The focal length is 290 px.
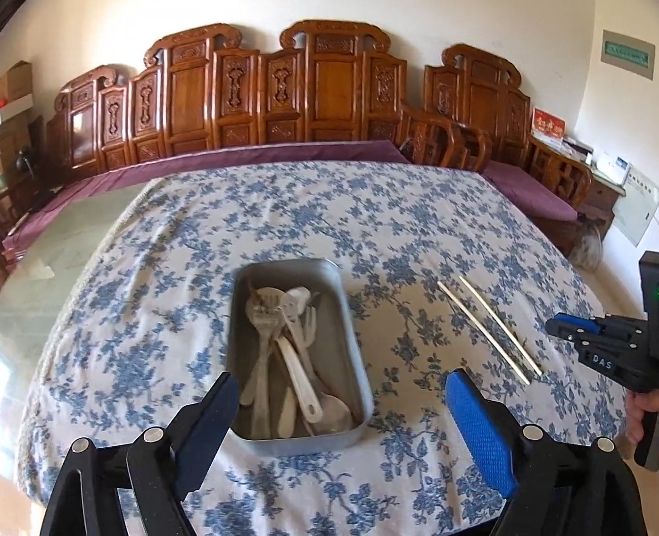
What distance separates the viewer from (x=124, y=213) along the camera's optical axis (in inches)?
21.79

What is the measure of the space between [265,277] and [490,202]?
2.020ft

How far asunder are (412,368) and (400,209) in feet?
1.189

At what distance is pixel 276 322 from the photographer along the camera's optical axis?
29.8cm

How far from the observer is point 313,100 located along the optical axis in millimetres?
1221

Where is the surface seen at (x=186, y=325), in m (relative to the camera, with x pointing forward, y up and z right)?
(0.330, -0.068, -0.181)

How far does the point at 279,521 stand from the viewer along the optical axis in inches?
6.72

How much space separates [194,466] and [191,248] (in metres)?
0.442

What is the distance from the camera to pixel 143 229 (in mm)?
502

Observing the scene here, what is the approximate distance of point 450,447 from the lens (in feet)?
0.737

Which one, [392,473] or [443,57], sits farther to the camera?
[443,57]

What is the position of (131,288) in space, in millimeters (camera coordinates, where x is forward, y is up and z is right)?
(370, -24, -306)

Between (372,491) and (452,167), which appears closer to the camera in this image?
(372,491)

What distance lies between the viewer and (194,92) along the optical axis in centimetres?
112.5

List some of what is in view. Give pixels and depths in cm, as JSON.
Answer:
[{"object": "filled tray", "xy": [301, 360], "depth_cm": 27.8}]

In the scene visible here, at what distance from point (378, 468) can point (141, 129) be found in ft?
5.473

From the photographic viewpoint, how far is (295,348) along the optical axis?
0.940 feet

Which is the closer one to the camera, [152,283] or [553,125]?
[152,283]
